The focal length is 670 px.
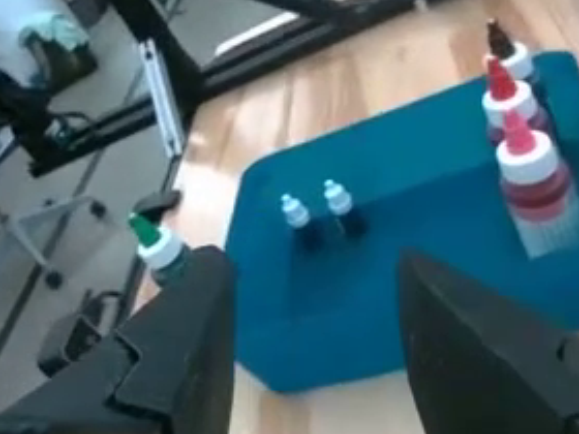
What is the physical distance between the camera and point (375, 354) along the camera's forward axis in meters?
0.393

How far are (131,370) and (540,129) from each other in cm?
36.5

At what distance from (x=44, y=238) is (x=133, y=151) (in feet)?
1.946

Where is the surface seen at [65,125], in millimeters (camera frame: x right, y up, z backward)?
(-328, 134, -953)

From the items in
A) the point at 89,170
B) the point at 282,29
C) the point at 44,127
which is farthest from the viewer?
the point at 89,170

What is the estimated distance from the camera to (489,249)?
1.468 ft

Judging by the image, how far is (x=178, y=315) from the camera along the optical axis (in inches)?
3.19

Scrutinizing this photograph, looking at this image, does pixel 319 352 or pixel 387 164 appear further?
pixel 387 164

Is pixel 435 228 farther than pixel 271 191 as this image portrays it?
No

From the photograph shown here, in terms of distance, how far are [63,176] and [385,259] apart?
3.092 meters

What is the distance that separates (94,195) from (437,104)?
269.2 cm

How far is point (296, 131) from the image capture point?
0.685m

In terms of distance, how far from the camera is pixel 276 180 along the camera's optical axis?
53.5 cm

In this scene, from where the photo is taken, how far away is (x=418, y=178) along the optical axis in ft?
1.711

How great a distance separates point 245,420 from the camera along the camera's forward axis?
438 millimetres

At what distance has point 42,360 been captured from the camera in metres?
0.497

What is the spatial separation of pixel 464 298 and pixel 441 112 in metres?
0.416

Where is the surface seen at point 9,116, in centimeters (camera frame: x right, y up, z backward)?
(-39.1, 13.9, -90.3)

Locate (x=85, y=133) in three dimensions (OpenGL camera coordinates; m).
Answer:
(-0.294, 0.121, -0.942)

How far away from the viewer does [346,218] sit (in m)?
0.509

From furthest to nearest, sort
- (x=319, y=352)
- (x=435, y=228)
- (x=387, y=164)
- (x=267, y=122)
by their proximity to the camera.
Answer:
(x=267, y=122), (x=387, y=164), (x=435, y=228), (x=319, y=352)

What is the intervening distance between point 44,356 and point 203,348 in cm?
46.8

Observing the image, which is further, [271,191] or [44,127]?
[44,127]
